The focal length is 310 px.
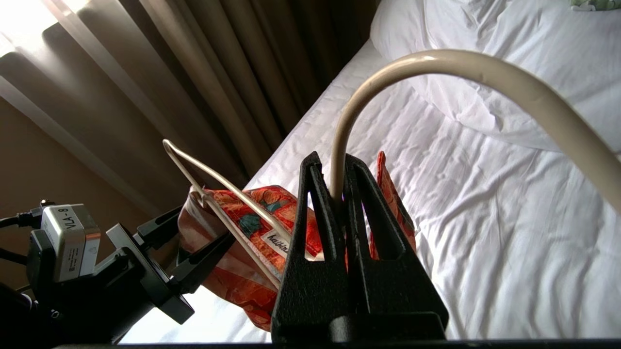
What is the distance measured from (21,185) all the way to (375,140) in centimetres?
131.5

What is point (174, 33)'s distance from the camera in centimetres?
132.8

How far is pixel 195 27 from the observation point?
135.3 centimetres

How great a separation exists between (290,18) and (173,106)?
75.9cm

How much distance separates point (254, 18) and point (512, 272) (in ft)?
4.82

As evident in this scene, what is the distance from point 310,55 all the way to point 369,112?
1.01 meters

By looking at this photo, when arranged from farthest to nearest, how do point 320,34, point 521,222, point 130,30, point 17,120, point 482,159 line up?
point 320,34
point 130,30
point 17,120
point 482,159
point 521,222

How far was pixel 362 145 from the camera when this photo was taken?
92.2 cm

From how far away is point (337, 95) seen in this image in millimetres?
1102

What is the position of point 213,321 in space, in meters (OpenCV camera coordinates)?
(-0.224, 0.333, 0.715)

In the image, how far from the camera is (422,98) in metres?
0.97

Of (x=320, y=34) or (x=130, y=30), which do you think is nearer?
(x=130, y=30)

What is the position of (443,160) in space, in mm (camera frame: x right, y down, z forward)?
(343, -42, 808)

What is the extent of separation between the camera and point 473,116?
31.29 inches

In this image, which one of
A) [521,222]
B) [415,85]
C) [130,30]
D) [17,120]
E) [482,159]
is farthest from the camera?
[130,30]

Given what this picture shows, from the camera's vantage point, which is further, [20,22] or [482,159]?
[20,22]

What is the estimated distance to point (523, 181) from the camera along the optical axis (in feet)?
2.30

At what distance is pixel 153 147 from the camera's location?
150.6 centimetres

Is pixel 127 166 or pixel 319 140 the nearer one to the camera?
pixel 319 140

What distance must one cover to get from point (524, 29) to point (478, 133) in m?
0.26

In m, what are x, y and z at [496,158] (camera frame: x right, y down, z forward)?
(0.454, -0.044, 0.761)

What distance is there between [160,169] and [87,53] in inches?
22.65

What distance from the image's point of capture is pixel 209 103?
152.2 centimetres
